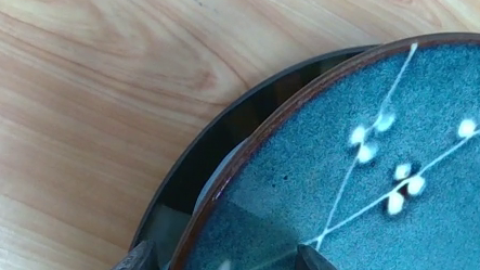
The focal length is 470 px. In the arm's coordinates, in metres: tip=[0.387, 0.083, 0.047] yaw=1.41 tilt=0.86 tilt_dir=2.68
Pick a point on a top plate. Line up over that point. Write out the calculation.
Top plate: pixel (457, 216)
Going straight down, the gripper lands at: (227, 253)
Error right in the picture ≈ 0.088 m
Error up in the picture ≈ 0.010 m
Picture right, in the arm's axes = (cos(yaw), sin(yaw)) = (cos(1.41), sin(1.41)) = (0.160, 0.987)
Picture up, in the arm's axes = (-sin(yaw), cos(yaw)) = (-0.987, 0.160)
Move = error right * picture right + error up * picture up = 0.088 * (0.160, 0.987) + 0.010 * (-0.987, 0.160) = (0.004, 0.088) m
Goal = tip + move = (0.387, 0.083) + (0.004, 0.088) = (0.391, 0.171) m
Length of the move = sqrt(0.004^2 + 0.088^2) = 0.088 m
Lined up before the move (within 0.02 m)? 0.088 >= 0.02, so no
